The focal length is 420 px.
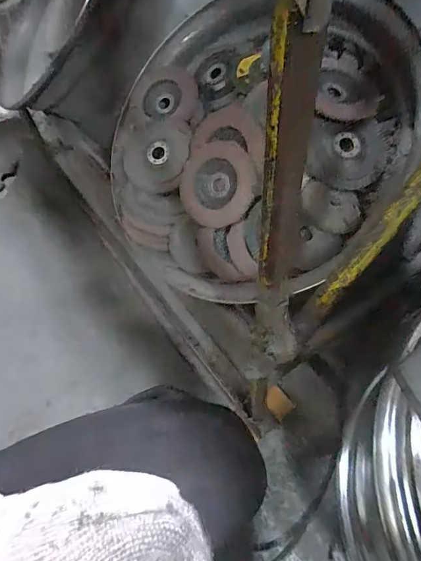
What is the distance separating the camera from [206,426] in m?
0.367

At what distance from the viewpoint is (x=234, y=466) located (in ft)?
1.204

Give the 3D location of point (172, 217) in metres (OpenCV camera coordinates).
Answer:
(-0.045, -0.076, 0.511)

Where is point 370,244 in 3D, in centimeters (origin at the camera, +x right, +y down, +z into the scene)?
(12.1, -2.7, 31.6)

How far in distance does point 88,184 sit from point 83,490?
908 mm

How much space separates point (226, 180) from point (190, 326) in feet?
1.082

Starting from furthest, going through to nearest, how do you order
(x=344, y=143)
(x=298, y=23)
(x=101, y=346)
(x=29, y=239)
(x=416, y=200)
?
(x=29, y=239), (x=101, y=346), (x=344, y=143), (x=416, y=200), (x=298, y=23)

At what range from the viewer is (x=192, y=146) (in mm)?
501

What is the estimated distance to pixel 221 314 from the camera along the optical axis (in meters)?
0.744

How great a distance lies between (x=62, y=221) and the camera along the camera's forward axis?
87.8 centimetres

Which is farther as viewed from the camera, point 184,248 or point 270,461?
point 270,461

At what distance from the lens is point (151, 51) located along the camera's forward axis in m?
0.558

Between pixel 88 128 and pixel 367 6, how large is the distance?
461 mm

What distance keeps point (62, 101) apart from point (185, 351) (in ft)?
1.410

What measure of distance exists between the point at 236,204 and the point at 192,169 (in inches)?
3.18

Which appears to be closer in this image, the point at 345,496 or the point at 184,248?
the point at 184,248

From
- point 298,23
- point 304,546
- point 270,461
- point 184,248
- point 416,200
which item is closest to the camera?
point 298,23

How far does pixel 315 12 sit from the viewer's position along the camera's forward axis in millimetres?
131

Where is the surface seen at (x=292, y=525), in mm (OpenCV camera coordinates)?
(111, 331, 580)

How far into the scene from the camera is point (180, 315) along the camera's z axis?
74.9 centimetres

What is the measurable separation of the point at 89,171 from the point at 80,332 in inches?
16.66

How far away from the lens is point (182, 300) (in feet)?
2.497

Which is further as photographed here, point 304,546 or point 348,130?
point 304,546
